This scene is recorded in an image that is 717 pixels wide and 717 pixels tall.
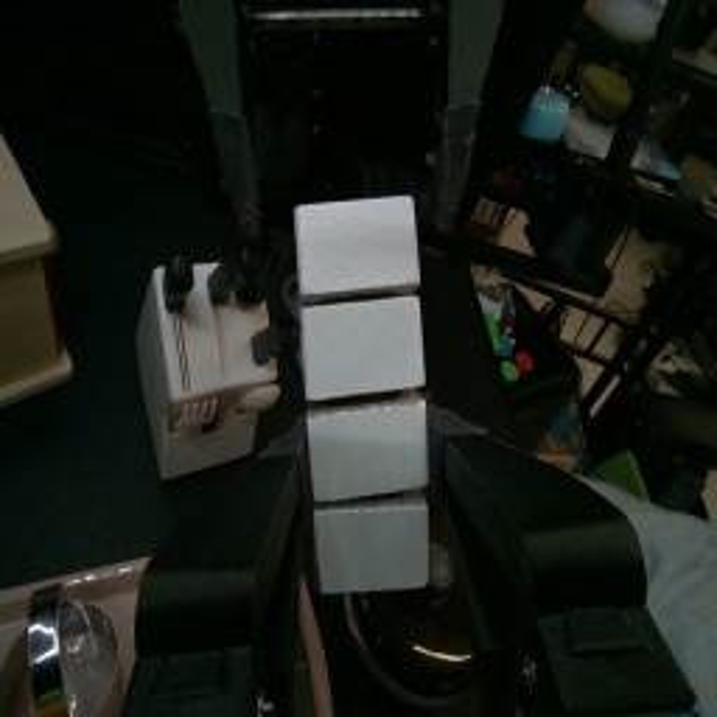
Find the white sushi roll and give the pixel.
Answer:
(362, 368)

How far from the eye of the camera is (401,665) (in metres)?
0.299
